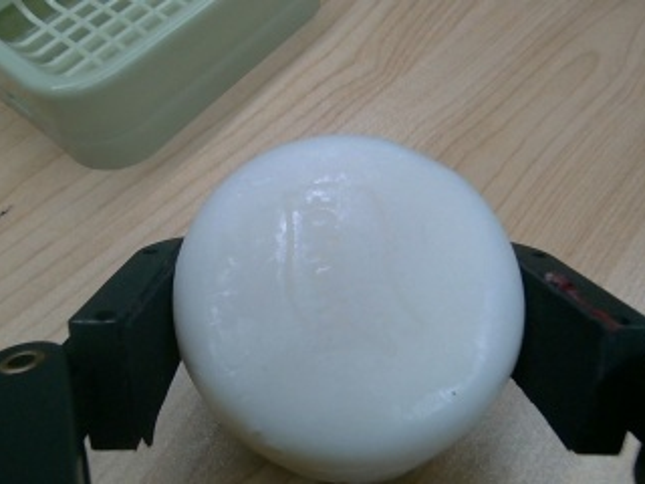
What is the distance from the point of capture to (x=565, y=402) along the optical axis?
74 millimetres

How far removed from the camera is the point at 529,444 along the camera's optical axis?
0.353 ft

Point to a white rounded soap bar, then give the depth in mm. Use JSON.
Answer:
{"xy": [347, 303], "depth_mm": 71}

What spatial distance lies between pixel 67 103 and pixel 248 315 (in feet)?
0.308

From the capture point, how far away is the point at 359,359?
6.8cm

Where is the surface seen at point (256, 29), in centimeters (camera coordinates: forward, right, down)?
(15.3, -2.3, -7.5)

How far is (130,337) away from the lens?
6.5 centimetres

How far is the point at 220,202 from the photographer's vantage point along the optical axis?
80mm

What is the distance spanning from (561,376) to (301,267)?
0.047 metres

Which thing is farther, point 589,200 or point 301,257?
point 589,200

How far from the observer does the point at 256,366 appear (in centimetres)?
6.8

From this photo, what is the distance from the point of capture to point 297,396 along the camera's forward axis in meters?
0.066

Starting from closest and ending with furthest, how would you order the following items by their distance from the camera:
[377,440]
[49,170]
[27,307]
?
[377,440] → [27,307] → [49,170]

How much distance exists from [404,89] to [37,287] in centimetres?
13.7

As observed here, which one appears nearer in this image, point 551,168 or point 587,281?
point 587,281

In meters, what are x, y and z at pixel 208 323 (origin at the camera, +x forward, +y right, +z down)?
(0.071, -0.019, 0.013)

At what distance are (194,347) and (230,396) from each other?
0.010 meters

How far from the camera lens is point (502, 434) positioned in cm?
10.8
